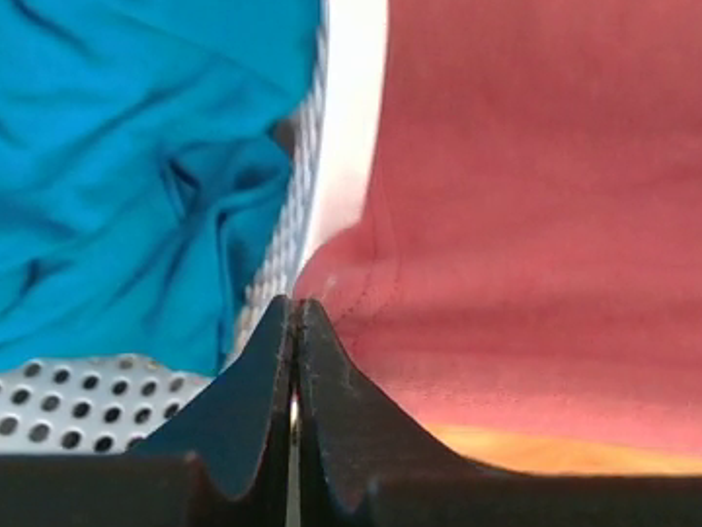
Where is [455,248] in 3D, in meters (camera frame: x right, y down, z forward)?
(0.033, -0.005, 0.244)

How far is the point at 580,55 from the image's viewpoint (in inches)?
9.61

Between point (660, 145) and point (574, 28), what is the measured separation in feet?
0.169

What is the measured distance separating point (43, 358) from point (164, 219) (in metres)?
0.071

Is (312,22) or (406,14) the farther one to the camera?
(406,14)

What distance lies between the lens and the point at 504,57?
0.800 feet

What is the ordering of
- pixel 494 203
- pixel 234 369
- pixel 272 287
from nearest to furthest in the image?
pixel 234 369, pixel 272 287, pixel 494 203

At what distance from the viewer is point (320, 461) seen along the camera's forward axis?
0.257ft

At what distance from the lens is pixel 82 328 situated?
264 millimetres

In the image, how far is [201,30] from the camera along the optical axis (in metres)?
0.200

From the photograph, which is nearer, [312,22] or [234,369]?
[234,369]

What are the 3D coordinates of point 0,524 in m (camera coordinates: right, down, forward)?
(-0.015, 0.011, 0.031)

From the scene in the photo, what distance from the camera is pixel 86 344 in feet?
0.882

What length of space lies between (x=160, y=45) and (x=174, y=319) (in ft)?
0.311

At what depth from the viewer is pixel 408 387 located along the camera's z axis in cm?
23.1

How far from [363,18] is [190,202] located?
0.123 metres

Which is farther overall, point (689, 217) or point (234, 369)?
point (689, 217)

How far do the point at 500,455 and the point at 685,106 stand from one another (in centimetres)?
15.8

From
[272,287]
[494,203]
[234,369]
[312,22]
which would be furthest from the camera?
[494,203]

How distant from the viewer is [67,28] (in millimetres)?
214

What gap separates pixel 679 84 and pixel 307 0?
0.443ft

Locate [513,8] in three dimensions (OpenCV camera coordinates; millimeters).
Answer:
(51, -80, 237)

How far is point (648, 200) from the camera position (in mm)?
261
